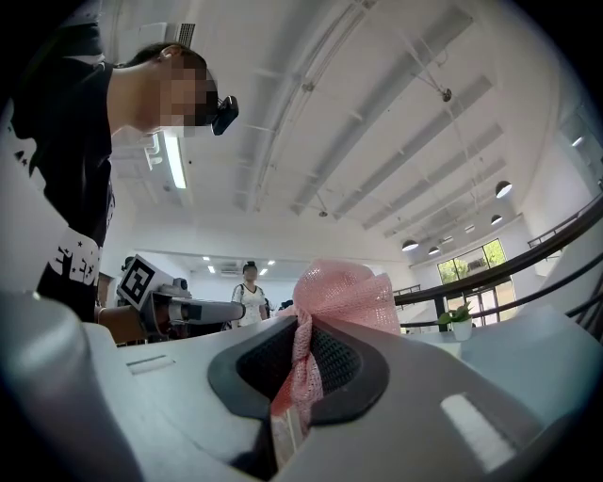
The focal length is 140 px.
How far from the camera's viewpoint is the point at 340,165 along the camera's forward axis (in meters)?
2.766

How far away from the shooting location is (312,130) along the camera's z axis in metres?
2.092

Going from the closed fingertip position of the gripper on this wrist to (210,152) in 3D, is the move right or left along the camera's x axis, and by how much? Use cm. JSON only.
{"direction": "left", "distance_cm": 159.3}

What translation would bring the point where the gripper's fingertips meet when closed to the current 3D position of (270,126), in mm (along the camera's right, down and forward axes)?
(-436, -1873, 1670)

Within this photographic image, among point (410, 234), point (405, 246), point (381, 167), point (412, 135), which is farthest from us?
point (410, 234)

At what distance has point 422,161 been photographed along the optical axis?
267.7 centimetres

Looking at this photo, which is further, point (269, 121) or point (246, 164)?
point (246, 164)

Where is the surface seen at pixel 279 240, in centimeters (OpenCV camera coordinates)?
(-55.2, -14.2, 377.4)

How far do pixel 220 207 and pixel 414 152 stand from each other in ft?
15.850

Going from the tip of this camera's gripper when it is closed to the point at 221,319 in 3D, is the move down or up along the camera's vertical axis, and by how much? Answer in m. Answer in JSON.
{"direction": "down", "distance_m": 0.054}

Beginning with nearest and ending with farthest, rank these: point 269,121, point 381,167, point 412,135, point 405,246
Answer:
point 269,121
point 412,135
point 381,167
point 405,246

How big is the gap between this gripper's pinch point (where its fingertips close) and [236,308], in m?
0.131

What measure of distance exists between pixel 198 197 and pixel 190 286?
5489 mm

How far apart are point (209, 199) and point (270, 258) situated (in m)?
2.113

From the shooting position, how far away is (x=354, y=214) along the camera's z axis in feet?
15.788

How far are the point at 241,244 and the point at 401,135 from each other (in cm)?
440.3

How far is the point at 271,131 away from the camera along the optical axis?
1.799 meters

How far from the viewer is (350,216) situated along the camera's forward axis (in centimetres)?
491.0

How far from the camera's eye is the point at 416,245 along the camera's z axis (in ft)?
11.552

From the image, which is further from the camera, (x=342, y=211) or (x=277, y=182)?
(x=342, y=211)

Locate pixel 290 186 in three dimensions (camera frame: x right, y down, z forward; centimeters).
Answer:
(-22.8, -144.2, 332.3)

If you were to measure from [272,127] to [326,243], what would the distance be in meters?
3.401

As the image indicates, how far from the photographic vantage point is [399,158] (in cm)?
268.6

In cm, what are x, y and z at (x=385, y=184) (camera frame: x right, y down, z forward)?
(244.6, -174.0, 352.7)

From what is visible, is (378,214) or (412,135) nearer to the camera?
(412,135)

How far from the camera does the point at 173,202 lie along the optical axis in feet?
9.027

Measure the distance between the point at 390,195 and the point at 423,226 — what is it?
9.912 ft
